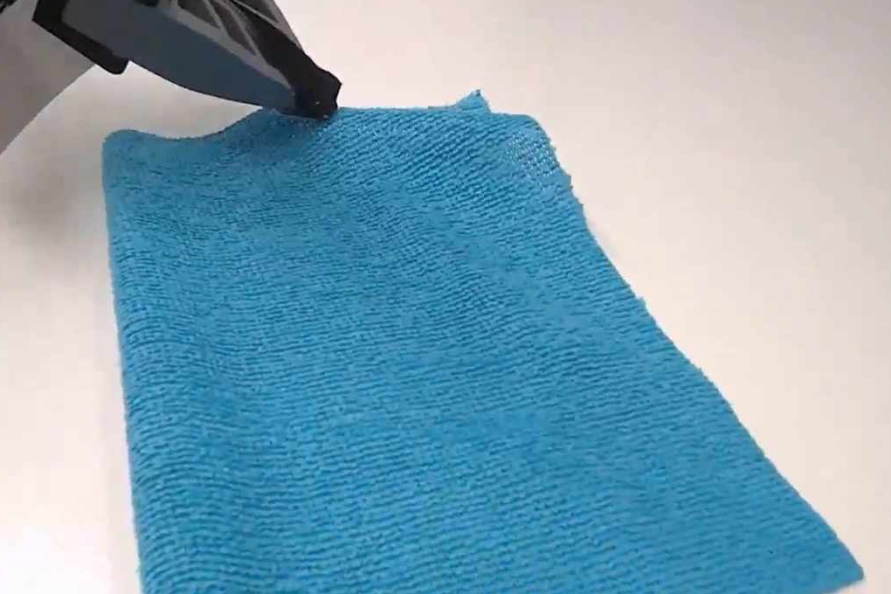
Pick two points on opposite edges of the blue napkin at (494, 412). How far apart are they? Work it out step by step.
Real size ≈ 14.8 cm
Opposite edges: (129, 445), (718, 392)
Size in pixels = sqrt((718 - 129)^2 + (445 - 392)^2) = 591 px
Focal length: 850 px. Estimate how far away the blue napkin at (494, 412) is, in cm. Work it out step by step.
Distance = focal length * real size / size in pixels = 850 * 14.8 / 591 = 21.3 cm
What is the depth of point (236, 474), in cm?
18.8
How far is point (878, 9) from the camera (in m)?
0.48
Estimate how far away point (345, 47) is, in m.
0.39
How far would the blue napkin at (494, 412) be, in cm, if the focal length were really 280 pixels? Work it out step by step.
Distance = focal length * real size / size in pixels = 280 * 14.8 / 591 = 7.0 cm
